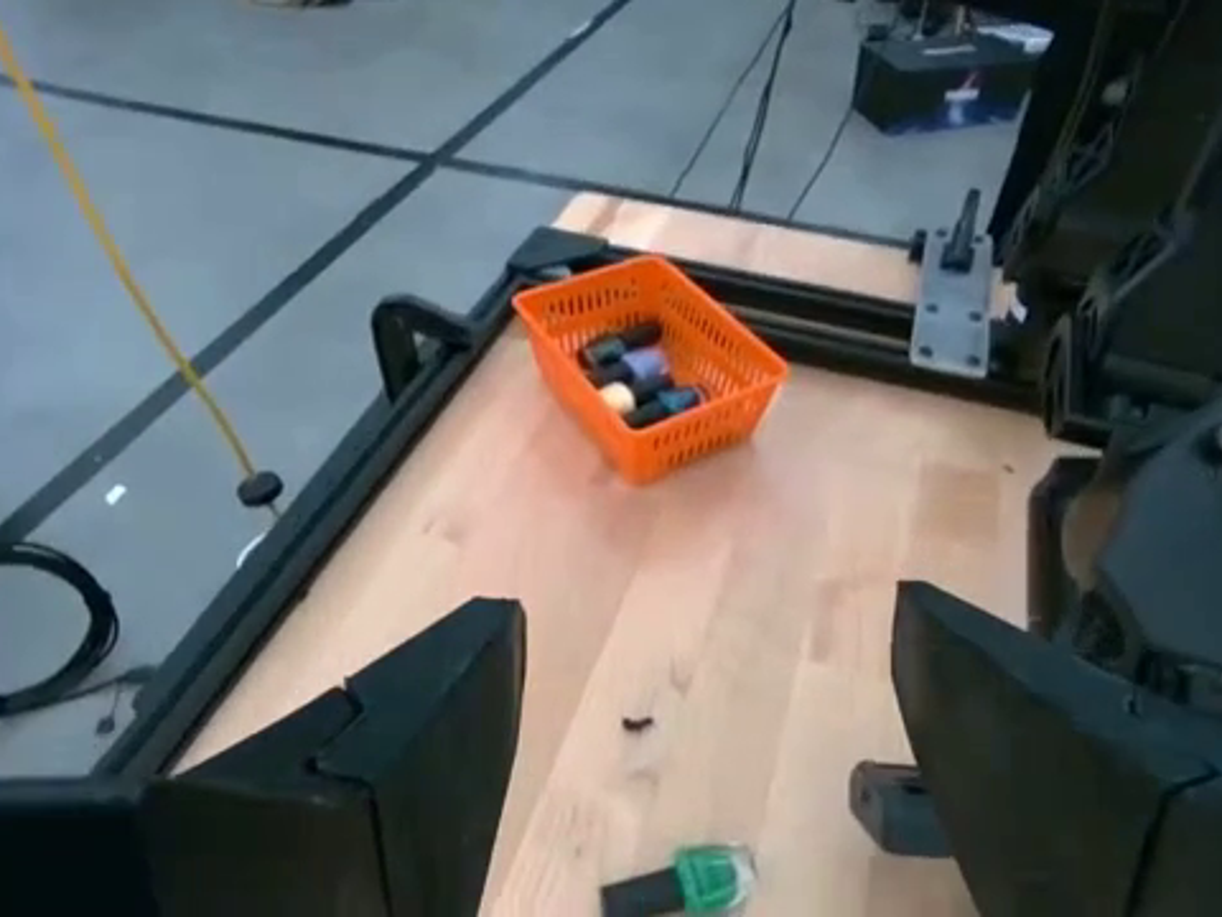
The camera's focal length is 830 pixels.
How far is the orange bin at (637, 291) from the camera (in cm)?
53.8
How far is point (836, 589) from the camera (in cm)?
43.8
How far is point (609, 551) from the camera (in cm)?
45.3
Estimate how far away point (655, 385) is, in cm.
53.2
